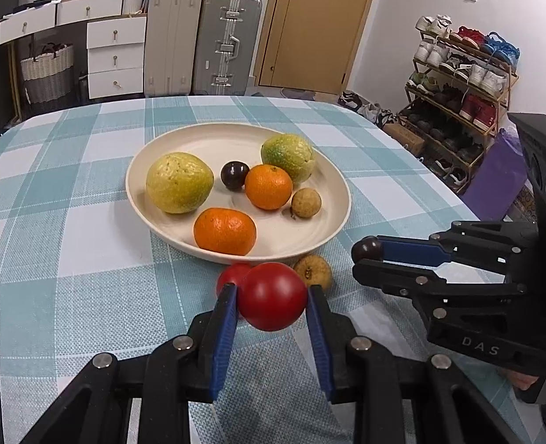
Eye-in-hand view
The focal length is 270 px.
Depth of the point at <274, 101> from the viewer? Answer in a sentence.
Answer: From the look of it, the point at <274, 101> is 53.2 cm from the camera.
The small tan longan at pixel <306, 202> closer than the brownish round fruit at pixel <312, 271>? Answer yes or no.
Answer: No.
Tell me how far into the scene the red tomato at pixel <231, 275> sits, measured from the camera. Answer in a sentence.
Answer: The red tomato at pixel <231, 275> appears at a camera distance of 17.4 cm.
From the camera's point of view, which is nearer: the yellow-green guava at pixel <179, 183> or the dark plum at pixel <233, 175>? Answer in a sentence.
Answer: When the yellow-green guava at pixel <179, 183> and the dark plum at pixel <233, 175> are compared by distance to the camera, the closer is the yellow-green guava.
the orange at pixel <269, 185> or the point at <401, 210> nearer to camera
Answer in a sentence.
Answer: The orange at pixel <269, 185> and the point at <401, 210> differ in depth, and the closer of them is the orange at pixel <269, 185>.
